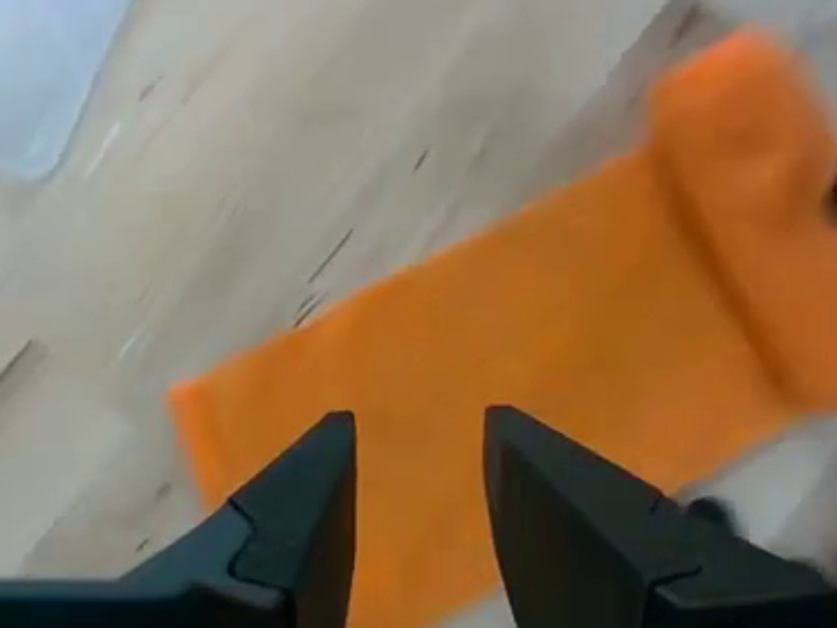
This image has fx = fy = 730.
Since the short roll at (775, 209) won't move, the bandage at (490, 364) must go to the right in the image to meet it.
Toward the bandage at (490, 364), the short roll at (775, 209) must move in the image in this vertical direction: down.
